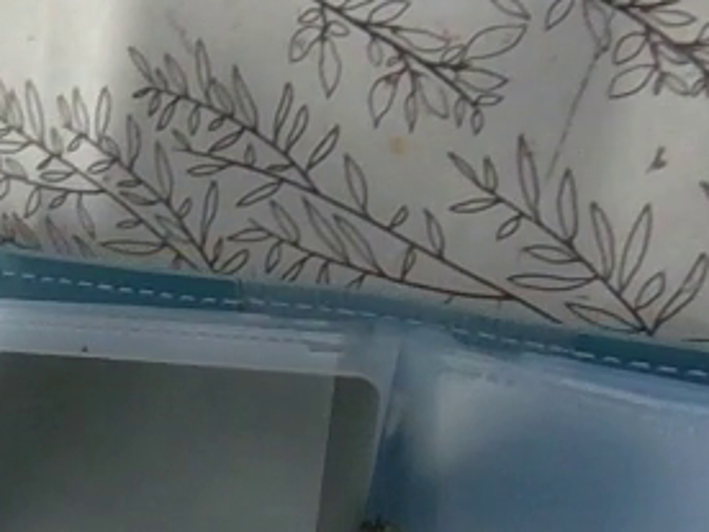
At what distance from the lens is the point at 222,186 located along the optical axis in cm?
15.0

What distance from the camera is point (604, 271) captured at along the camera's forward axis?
0.139 meters

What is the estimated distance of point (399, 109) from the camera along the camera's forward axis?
0.141 meters

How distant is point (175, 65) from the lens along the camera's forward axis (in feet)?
0.486

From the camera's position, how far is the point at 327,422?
13.6cm

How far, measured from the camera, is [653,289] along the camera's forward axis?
13.8 cm

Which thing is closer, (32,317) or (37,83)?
(32,317)

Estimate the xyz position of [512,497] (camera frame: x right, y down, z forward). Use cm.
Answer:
(1.9, 2.9, 13.9)

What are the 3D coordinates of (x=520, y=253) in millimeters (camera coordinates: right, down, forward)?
(19, -1, 141)

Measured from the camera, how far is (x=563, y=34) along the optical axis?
134 millimetres

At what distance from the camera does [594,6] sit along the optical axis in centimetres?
13.3

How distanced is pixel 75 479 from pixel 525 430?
55 mm

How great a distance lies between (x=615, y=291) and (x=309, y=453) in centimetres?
4.1

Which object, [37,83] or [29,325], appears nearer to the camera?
[29,325]

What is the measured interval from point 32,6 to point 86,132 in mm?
18

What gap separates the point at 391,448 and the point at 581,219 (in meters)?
0.035

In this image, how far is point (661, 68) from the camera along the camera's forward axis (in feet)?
0.433

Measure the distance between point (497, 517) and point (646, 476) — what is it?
0.019 metres

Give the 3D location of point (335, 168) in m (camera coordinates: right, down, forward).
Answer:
(-0.003, -0.012, 0.145)
